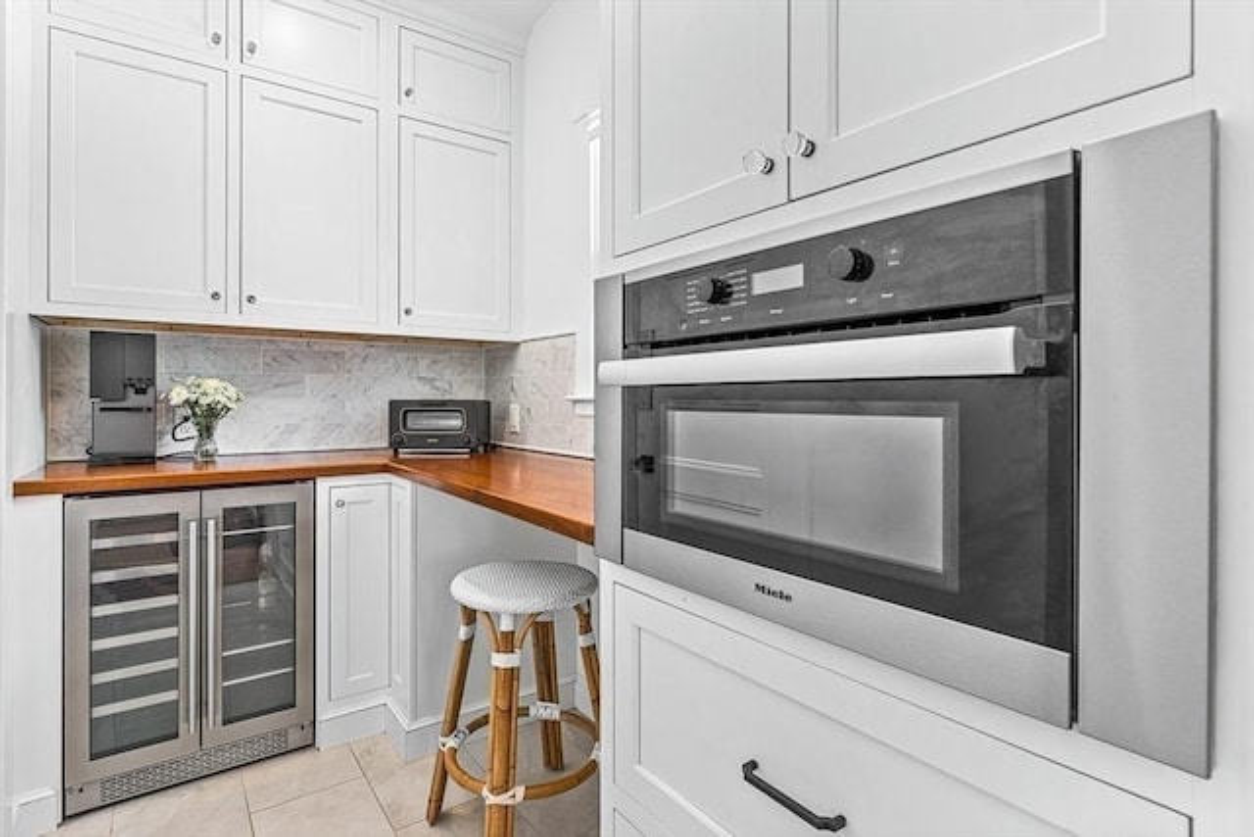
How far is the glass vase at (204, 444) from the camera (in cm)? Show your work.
Edge pixels: (205, 423), (205, 461)
True span ~ 13.6 cm
Span in pixels = 461 - 423 = 38 px
Focal length ~ 700 px
Distance = focal length * true span / span in pixels = 700 * 13.6 / 38 = 250.5 cm
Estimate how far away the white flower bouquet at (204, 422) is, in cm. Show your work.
Edge pixels: (233, 384), (196, 458)
True span ~ 28.7 cm
Span in pixels = sqrt((233 - 196)**2 + (458 - 384)**2) = 83 px
Distance = focal length * true span / span in pixels = 700 * 28.7 / 83 = 242.0 cm
